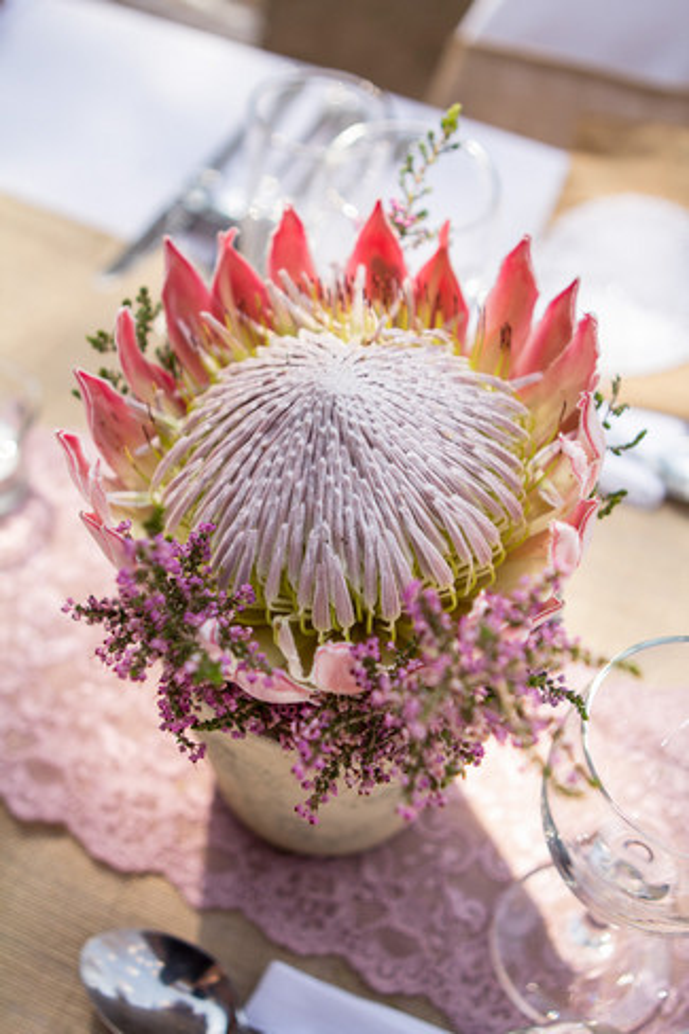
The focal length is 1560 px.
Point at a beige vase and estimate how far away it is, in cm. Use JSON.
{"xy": [280, 793], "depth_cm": 52.6}
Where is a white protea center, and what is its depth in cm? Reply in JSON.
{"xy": [350, 475], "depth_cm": 47.7}
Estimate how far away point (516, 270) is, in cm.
52.0
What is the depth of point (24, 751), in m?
0.60
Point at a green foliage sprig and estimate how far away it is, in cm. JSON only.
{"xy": [416, 181], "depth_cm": 53.1}
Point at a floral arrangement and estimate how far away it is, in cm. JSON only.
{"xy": [344, 505], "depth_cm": 47.6}
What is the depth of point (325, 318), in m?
0.53
